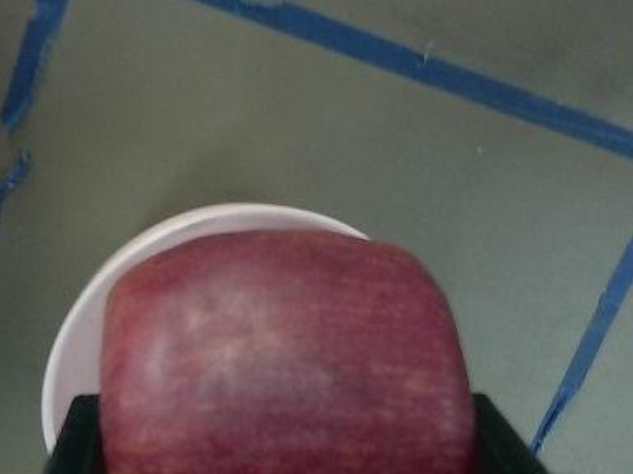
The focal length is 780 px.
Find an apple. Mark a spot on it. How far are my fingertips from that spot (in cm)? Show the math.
Where the fingertips would meet: at (279, 434), depth: about 15.9 cm
Apple: at (289, 421), depth: about 12.3 cm
Forward = object depth - fingertip depth = 12.3 - 15.9 = -3.6 cm
Right of the fingertips: about -0.1 cm
Down from the fingertips: about -1.1 cm
Total distance = sqrt(forward^2 + right^2 + down^2) = sqrt((-3.6)^2 + (-0.1)^2 + (-1.1)^2) = 3.8 cm
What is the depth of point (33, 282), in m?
0.266
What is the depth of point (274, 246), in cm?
14.3
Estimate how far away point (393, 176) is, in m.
0.279
